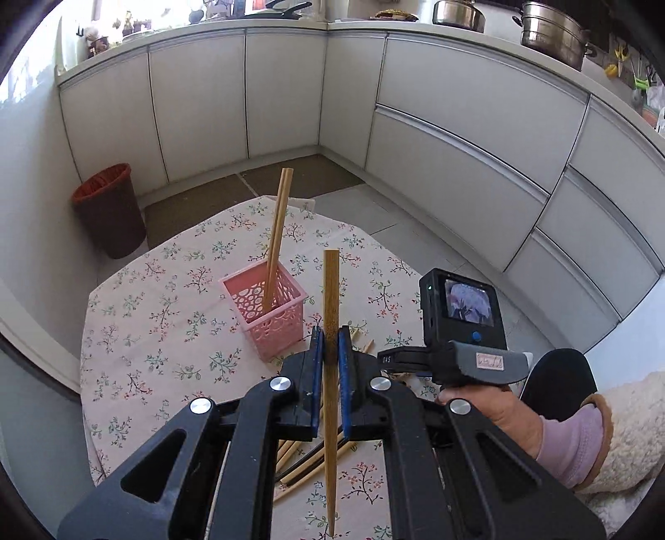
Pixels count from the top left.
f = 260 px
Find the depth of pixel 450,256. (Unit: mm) Maybe 893 mm.
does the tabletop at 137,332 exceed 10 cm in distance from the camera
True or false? true
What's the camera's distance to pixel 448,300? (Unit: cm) Approximately 21.2 cm.
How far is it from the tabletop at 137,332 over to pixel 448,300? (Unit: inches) They're about 17.0 in apart.
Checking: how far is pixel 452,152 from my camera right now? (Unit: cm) Estimated at 70.9 cm.
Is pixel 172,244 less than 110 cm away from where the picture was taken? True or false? true
